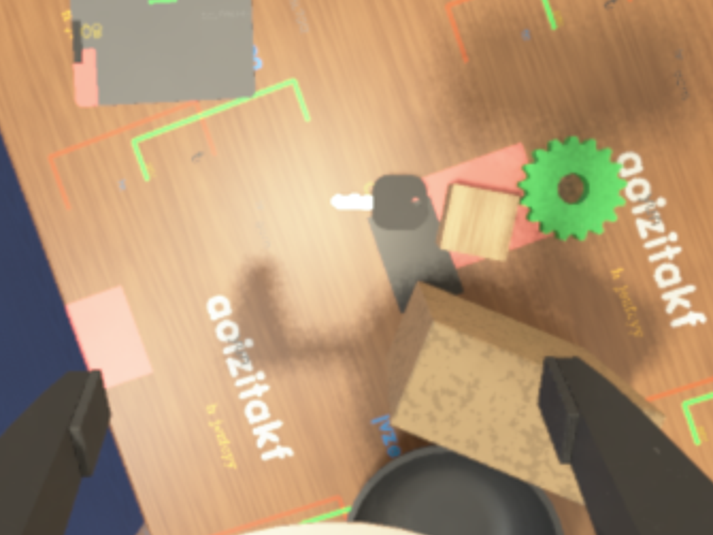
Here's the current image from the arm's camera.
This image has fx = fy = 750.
**Question:** Looking at this frame, how far are the fingertips from the cube near (477, 222)? A rough figure will do.
**Answer:** Estimated at 16 centimeters.

**Question:** Fingertips to the bowl near (471, 514): how far? A rough figure will do.
**Answer:** Something like 21 centimeters.

**Question:** how much left or right till im lined up with the card near (162, 43)
A rough figure will do.
**Answer:** About 7 centimeters left, I think.

**Question:** Please tell me how far I should go up or down in the gripper's frame to center on the card near (162, 43). A rough figure will do.
**Answer:** Shift 2 centimeters up to line up.

**Question:** Need to align with the box near (482, 386): what's my horizontal and vertical correction? A rough figure will do.
**Answer:** 5 centimeters right and 5 centimeters down, then it's aligned.

**Question:** Give the horizontal offset in the image from the fingertips to the key near (392, 201). A rough figure will do.
**Answer:** Close to 3 centimeters right.

